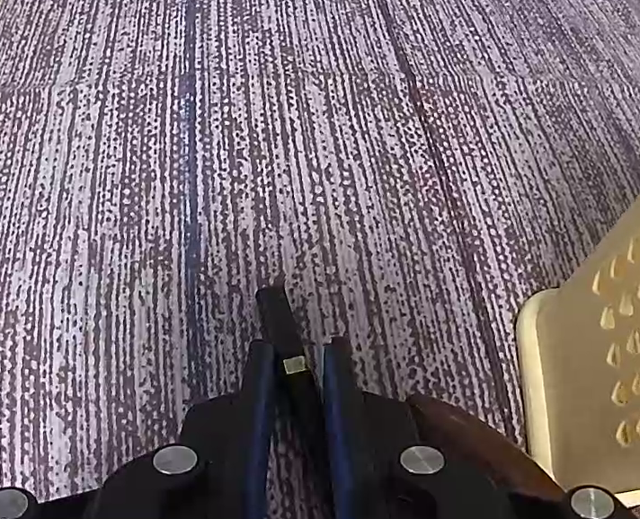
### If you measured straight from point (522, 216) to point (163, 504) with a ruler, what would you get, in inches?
approx 5.3 in

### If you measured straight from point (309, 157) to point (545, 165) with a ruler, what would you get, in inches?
approx 3.2 in

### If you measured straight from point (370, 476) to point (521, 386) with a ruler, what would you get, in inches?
approx 2.9 in

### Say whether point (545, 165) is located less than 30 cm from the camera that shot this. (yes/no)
yes

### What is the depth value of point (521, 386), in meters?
Its depth is about 0.137 m.

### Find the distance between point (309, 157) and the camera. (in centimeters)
16.3 cm.

